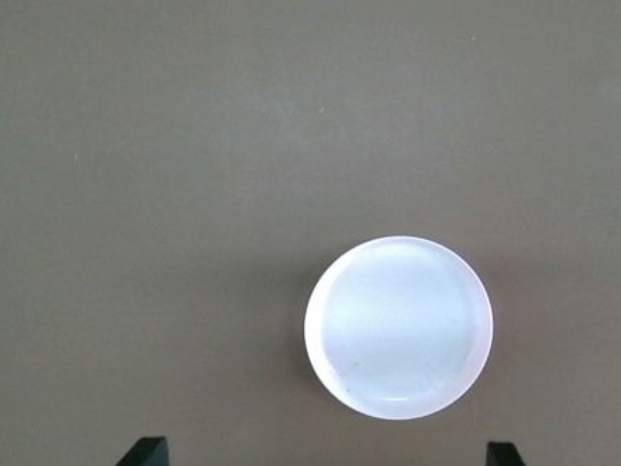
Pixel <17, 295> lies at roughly 56.4 cm from the camera.
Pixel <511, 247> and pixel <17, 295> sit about 49.5 cm from each other.
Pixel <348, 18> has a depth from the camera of 52.0 cm.
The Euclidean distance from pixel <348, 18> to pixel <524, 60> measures 17.4 cm.
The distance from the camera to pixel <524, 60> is 51.0 cm.
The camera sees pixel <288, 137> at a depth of 53.2 cm.
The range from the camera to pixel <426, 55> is 51.7 cm.
